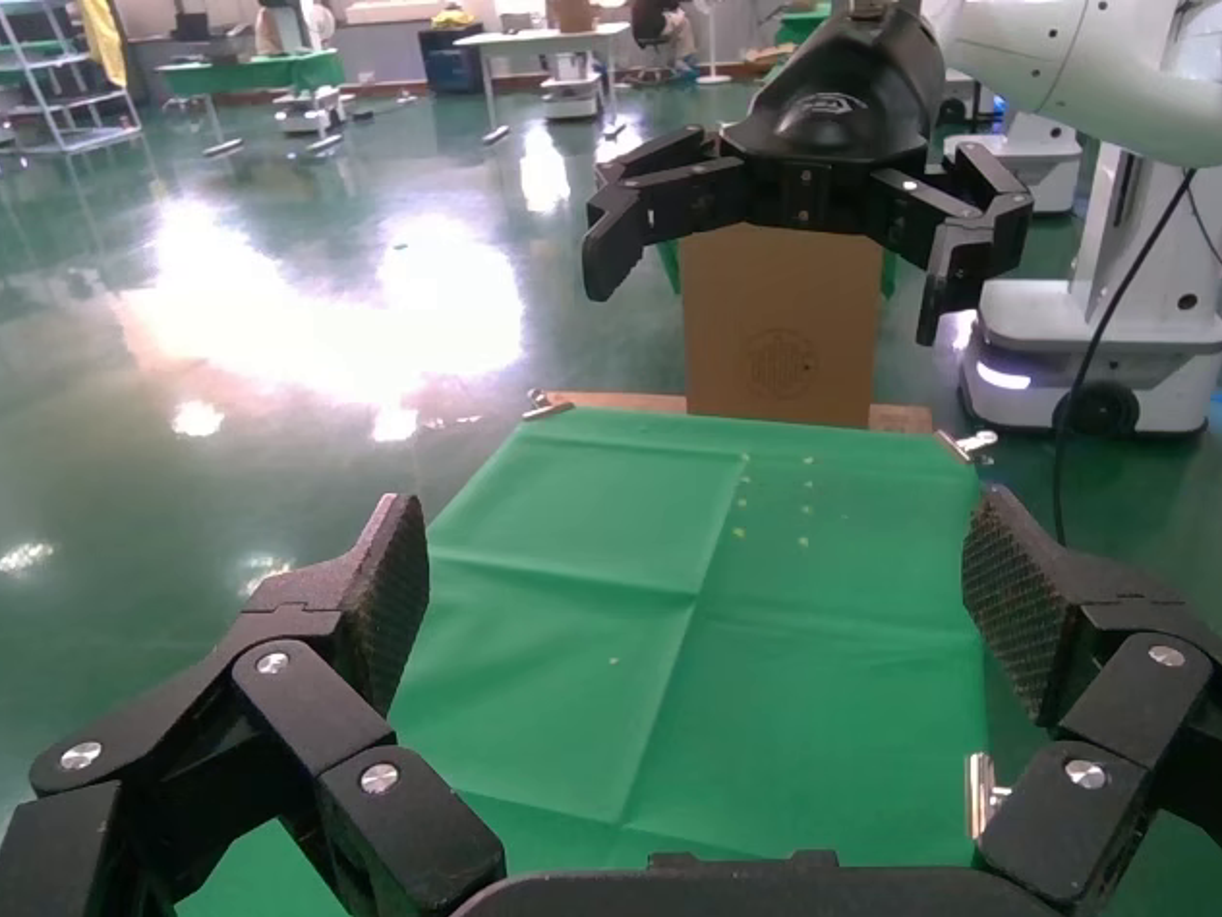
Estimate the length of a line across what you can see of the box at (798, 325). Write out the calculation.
Actual size ≈ 38.9 cm
Edges: (684, 316), (877, 332)
Apparent size = √((877 - 684)² + (332 - 316)²) = 194 px
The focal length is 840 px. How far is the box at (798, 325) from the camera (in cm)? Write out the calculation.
Depth = focal length · actual size / apparent size = 840 · 38.9 / 194 = 168.4 cm
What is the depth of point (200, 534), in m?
2.139
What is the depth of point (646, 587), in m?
0.841
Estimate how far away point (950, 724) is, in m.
0.699
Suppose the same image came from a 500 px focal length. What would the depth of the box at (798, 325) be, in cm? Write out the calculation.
Depth = focal length · actual size / apparent size = 500 · 38.9 / 194 = 100.3 cm
